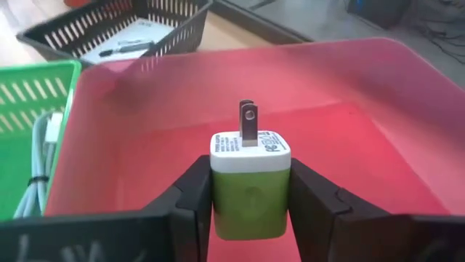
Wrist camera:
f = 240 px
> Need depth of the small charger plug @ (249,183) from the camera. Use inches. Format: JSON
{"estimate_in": 3.6}
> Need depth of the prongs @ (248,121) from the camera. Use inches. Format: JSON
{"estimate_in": 3.8}
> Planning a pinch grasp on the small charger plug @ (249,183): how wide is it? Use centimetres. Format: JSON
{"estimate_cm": 3.0}
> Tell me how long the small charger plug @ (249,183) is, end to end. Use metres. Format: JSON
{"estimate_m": 0.056}
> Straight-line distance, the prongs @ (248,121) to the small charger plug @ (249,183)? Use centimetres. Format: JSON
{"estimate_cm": 2.4}
